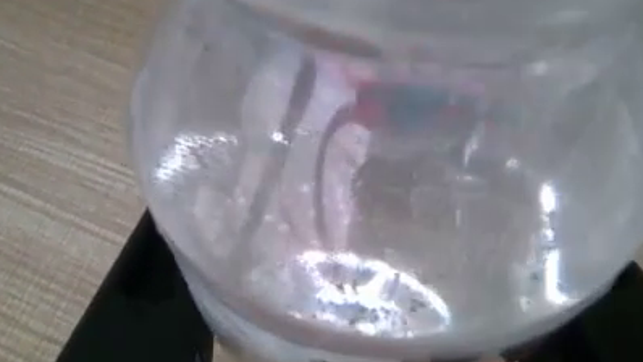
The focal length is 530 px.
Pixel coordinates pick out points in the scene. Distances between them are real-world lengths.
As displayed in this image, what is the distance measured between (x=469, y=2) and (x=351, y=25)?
5.6 cm

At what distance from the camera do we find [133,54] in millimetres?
238

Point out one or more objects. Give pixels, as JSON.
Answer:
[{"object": "water bottle", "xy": [399, 164]}]

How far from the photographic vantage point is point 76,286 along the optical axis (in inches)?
7.92

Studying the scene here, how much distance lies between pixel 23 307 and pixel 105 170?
0.061 metres

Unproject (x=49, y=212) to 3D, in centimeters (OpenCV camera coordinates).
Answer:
(-11.2, 1.3, 21.1)

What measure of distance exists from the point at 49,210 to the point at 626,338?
0.206 m

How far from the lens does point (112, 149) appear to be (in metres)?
0.222

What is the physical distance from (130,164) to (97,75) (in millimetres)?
49

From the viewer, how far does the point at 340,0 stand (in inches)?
9.41

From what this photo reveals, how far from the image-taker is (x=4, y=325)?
0.641ft

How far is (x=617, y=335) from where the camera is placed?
0.077m

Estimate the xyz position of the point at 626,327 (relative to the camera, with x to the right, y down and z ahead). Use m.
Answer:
(0.044, 0.021, 0.078)

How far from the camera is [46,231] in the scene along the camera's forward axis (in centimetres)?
20.8

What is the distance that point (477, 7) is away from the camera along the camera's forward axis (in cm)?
24.0
